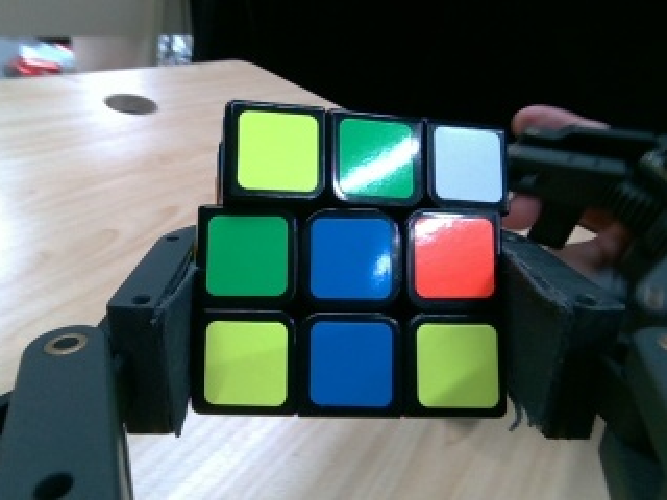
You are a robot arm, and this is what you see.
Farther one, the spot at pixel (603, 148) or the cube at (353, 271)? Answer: spot at pixel (603, 148)
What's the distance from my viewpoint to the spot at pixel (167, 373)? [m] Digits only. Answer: 0.072
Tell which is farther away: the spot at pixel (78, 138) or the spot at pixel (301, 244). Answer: spot at pixel (78, 138)
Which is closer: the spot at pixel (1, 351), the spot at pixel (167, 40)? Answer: spot at pixel (1, 351)
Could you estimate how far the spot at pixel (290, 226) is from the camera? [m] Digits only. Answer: 0.089
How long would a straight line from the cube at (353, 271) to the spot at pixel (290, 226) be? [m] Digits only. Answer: 0.015
